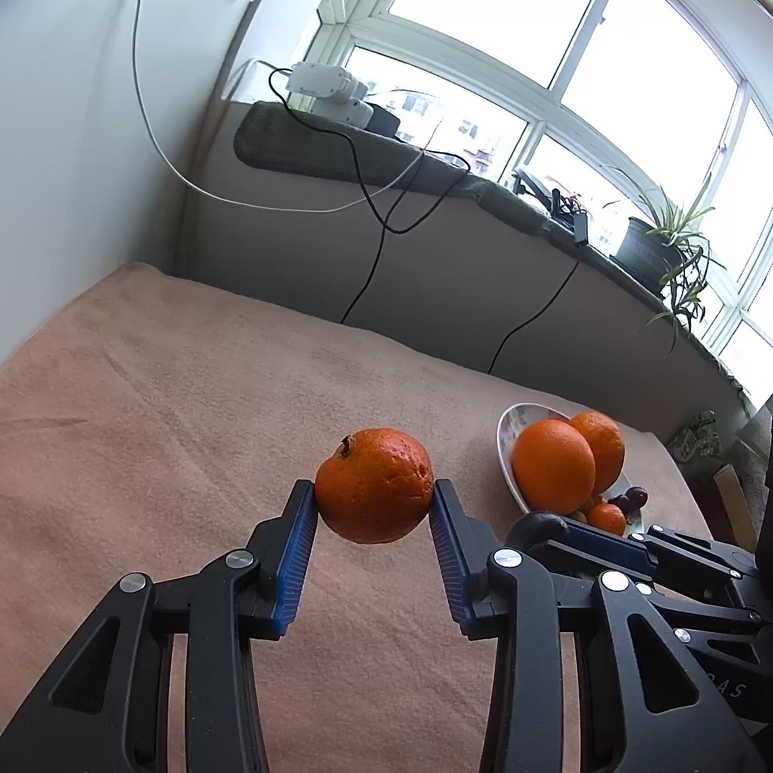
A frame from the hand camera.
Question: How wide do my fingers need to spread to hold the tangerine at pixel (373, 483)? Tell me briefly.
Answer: Close to 0.038 metres.

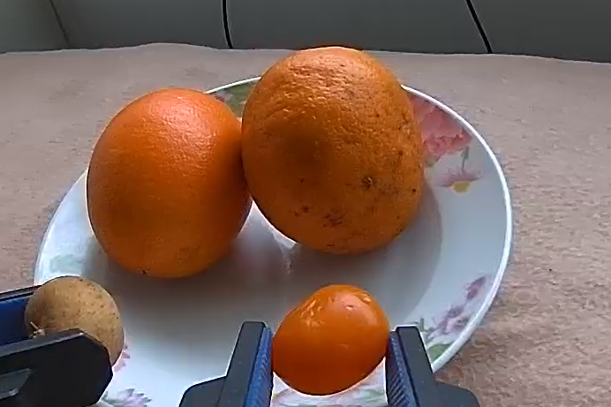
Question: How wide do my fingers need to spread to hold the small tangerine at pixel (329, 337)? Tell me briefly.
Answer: Close to 0.028 metres.

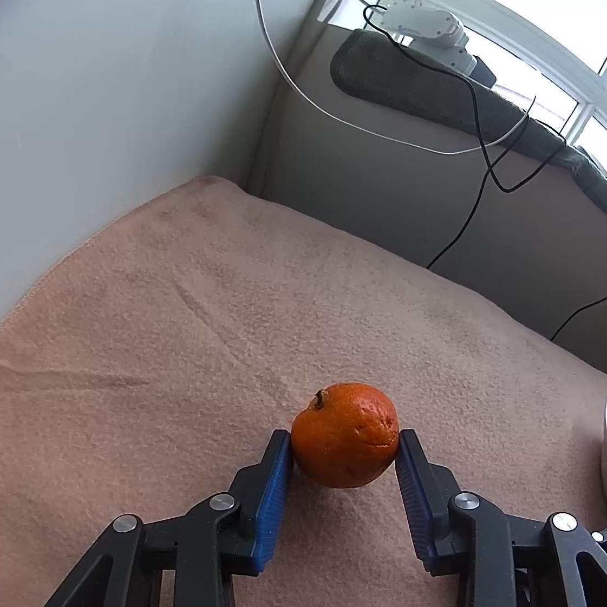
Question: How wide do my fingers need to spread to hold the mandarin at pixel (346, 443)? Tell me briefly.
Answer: Close to 0.038 metres.

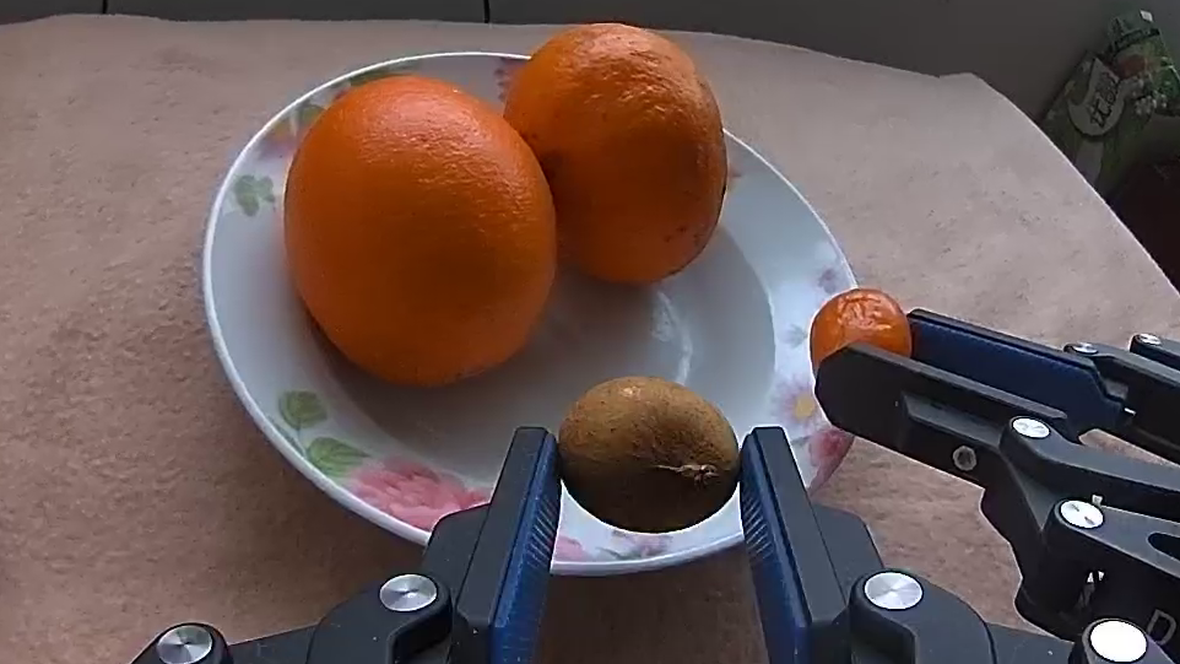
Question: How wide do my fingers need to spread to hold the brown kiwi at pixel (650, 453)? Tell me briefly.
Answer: Close to 0.028 metres.

